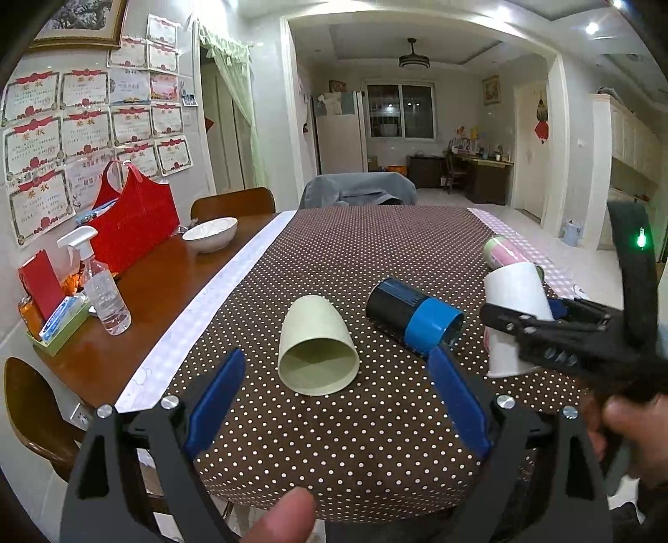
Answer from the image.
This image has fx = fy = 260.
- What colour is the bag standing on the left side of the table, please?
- Red
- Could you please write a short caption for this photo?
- Handheld grippers reach toward several cups on a dining table covered with a polka-dot cloth.
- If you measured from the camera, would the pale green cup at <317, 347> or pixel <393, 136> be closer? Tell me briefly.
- The pale green cup at <317, 347> is closer to the camera.
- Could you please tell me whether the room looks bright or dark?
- Bright and well lit
